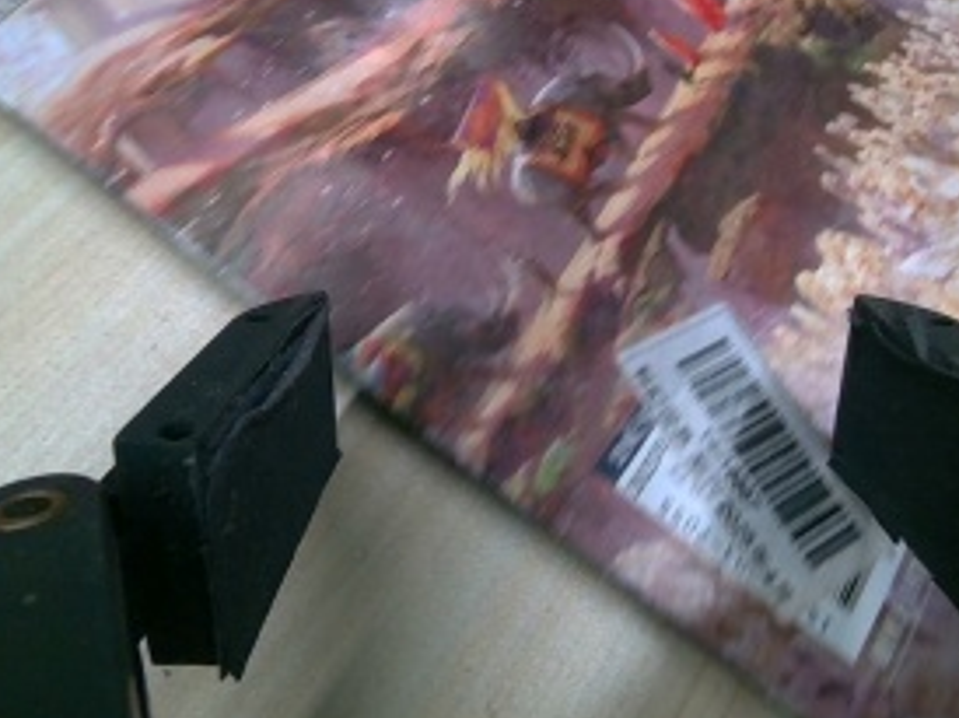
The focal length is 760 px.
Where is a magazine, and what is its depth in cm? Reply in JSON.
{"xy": [600, 124], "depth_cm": 12.2}
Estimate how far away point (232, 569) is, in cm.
6.3
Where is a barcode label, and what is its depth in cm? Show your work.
Pixel: (729, 474)
Edge pixels: (637, 347), (853, 653)
Apparent span = √((853 - 637)² + (653 - 347)²) = 375 px
Physical span ≈ 4.7 cm
Depth = focal length · physical span / apparent span = 760 · 4.7 / 375 = 9.5 cm
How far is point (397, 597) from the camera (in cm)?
9.7
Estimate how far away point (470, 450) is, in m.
0.10
